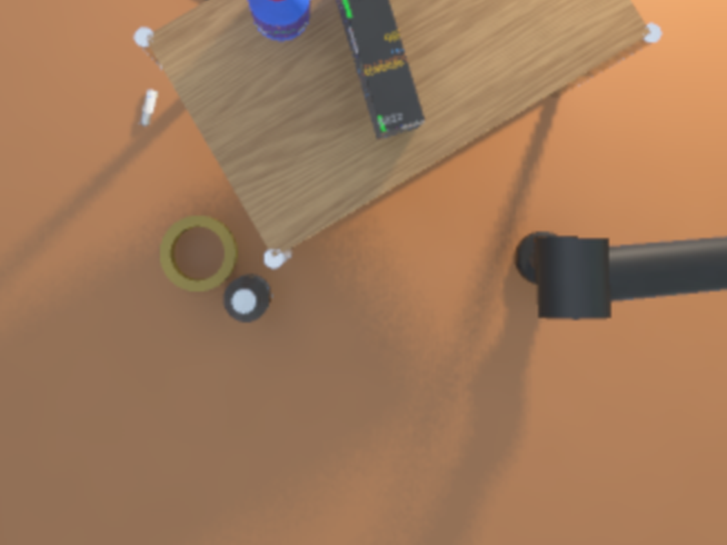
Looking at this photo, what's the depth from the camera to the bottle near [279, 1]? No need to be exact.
Roughly 1.0 metres.
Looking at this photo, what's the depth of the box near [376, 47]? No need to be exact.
Roughly 1.1 metres.
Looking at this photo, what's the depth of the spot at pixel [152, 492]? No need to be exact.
Roughly 1.6 metres.
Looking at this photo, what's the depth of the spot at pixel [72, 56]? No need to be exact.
Roughly 1.6 metres.
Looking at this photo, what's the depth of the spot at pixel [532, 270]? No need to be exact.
Roughly 1.6 metres.
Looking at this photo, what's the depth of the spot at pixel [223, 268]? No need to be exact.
Roughly 1.6 metres.
